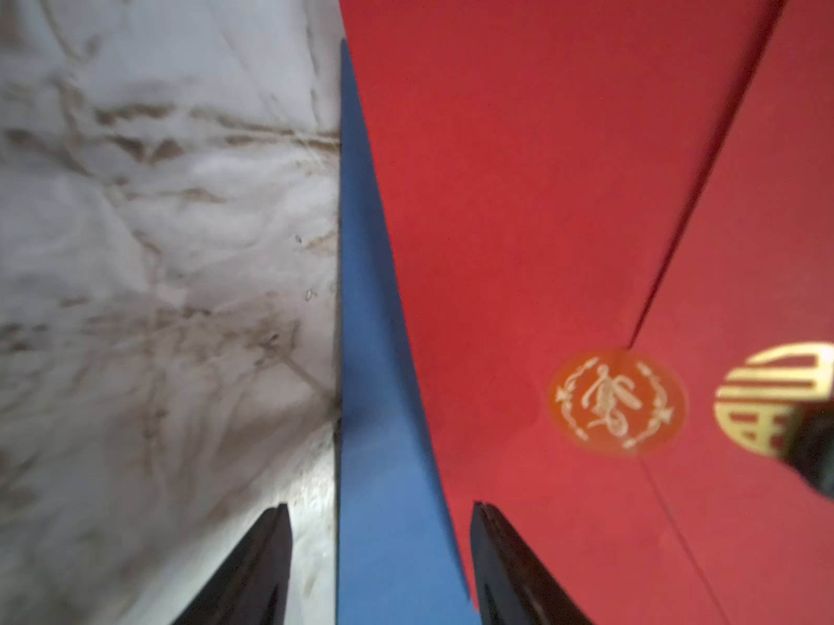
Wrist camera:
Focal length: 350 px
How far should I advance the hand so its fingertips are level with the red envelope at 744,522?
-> 0.019 m
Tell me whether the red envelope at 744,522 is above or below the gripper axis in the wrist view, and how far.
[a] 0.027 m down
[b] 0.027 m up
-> a
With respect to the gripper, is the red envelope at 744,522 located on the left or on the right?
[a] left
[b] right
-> b
